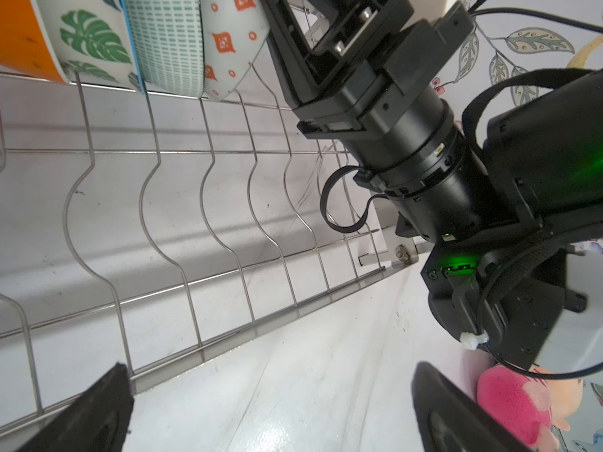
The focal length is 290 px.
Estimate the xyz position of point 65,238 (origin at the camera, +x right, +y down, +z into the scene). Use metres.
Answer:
(-0.147, 0.007, 0.165)

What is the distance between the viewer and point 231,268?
236 mm

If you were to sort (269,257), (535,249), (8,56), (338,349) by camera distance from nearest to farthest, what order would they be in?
(8,56), (535,249), (269,257), (338,349)

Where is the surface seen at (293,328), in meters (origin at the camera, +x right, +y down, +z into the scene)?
(-0.009, 0.087, 0.265)

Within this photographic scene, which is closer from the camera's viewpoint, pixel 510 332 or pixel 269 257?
pixel 510 332

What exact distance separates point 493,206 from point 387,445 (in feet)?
0.82

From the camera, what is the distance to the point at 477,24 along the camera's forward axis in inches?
20.79

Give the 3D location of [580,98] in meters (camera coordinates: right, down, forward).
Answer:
(0.125, -0.054, 0.142)

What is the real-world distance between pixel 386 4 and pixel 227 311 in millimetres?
212

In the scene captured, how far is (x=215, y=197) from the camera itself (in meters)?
0.23

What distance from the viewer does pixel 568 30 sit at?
1.515ft

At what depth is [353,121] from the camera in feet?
0.45

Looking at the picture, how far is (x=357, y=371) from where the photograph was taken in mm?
305

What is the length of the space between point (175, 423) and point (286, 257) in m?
0.15

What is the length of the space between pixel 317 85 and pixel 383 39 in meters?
0.04

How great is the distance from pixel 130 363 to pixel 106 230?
0.08 m

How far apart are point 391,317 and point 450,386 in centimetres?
28.7

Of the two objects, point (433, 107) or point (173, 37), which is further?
point (433, 107)

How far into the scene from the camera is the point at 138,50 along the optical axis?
13.7 centimetres

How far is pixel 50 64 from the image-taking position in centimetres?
11.7

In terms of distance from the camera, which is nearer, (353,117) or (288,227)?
(353,117)

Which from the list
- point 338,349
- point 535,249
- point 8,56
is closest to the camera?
point 8,56

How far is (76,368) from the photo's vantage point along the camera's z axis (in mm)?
159
